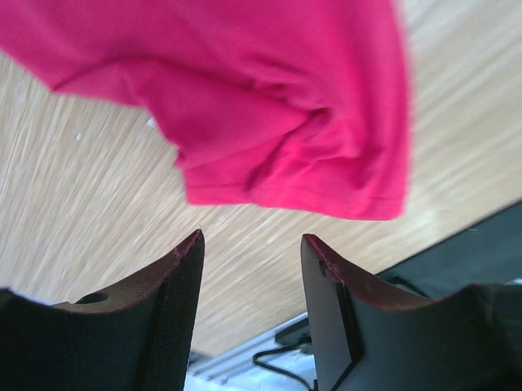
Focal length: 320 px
- Quick check: fingertips to the pink shirt at column 285, row 107, along the approach axis, how far? Tell me briefly.
- Close to 3.2 inches.
- How far left/right must the TCP travel to sit in line with the pink shirt at column 285, row 107? Tell me briefly.
- 0.7 inches right to line up with the pink shirt at column 285, row 107.
